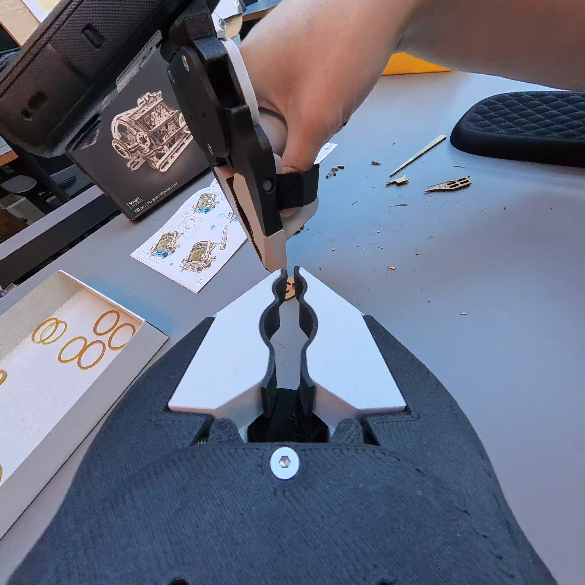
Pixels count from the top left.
The surface at x=373, y=63 has a depth from the camera of 5 inches.
The range from the camera to the surface at x=491, y=99 is 12 inches.
distance from the surface at x=68, y=111 to the surface at x=427, y=306 is roughly 9 inches
The surface at x=427, y=306 lies at roughly 8 inches from the camera.
